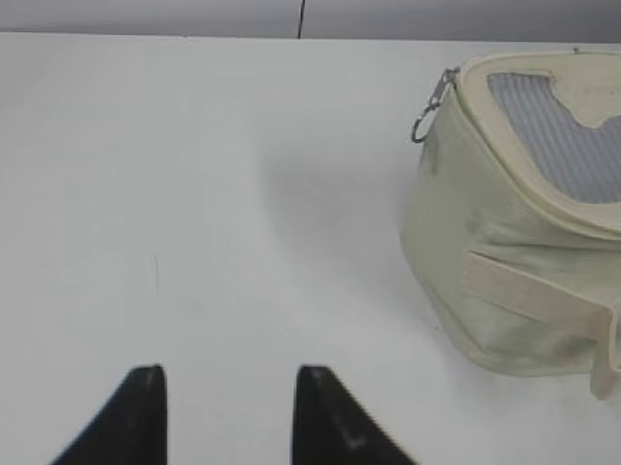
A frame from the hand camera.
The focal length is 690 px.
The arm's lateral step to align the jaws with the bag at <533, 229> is 0.130 m to the right.
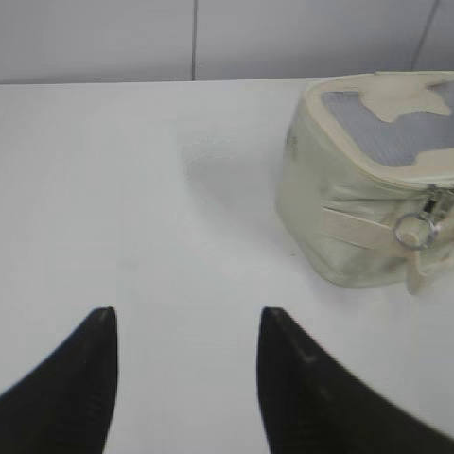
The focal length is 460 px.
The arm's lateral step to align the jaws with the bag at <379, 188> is 0.120 m to the right.
